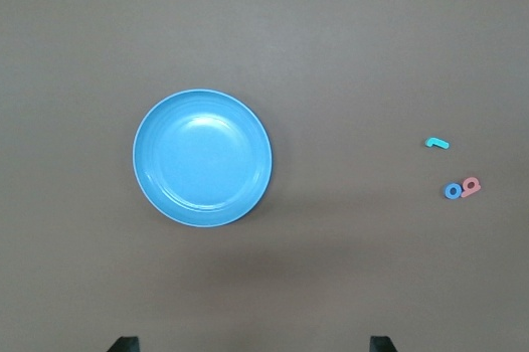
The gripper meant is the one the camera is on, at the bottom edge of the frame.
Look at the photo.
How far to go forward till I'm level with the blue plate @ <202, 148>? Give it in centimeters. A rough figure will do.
~41 centimeters
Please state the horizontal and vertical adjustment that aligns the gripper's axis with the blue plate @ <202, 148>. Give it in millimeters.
Left: 104 millimeters and up: 98 millimeters
